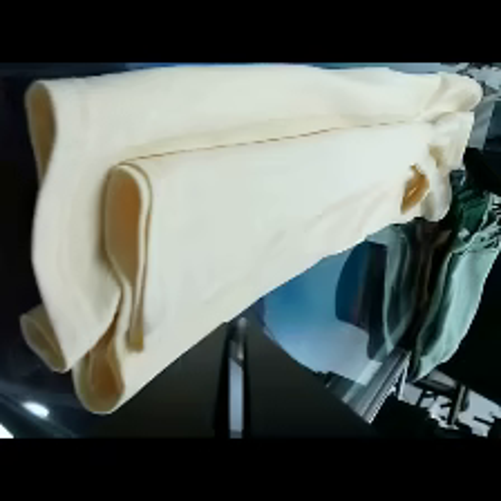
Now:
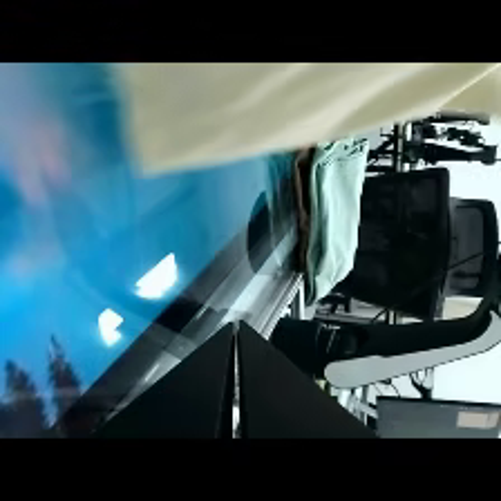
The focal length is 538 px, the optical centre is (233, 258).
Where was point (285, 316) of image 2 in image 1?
[390, 394]
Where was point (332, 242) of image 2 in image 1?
[447, 328]
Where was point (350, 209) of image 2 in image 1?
[471, 298]
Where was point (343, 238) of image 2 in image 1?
[457, 324]
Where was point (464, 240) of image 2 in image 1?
out of view
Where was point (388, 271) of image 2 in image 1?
[479, 349]
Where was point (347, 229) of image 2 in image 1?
[464, 316]
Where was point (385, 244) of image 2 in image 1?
[482, 322]
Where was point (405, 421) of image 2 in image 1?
out of view
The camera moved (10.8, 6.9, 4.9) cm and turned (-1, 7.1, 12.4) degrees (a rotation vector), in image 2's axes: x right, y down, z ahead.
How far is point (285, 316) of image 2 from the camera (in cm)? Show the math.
Same point in image 1: (390, 394)
Lens distortion: small
With the camera's turn undone = (390, 394) rotated by (1, -7.1, -12.4) degrees = (343, 352)
Parallax in x = 343 − 285 = 58 px
Pixels from centre = 343 − 233 = 110 px
Depth = (focal length × move right − pixels from centre × move ahead) / parallax = (538 × 10.8 − 110 × 4.9) / 58 = (5810.4 − 539) / 58 = 5271.4 / 58 = 90.9 cm
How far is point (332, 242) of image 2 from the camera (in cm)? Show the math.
Same point in image 1: (447, 328)
Lens distortion: small
With the camera's turn undone = (447, 328) rotated by (1, -7.1, -12.4) degrees = (382, 277)
Parallax in x = 382 − 332 = 50 px
Pixels from centre = 382 − 233 = 149 px
Depth = (focal length × move right − pixels from centre × move ahead) / parallax = (538 × 10.8 − 149 × 4.9) / 50 = (5810.4 − 730.1) / 50 = 5080.3 / 50 = 101.6 cm
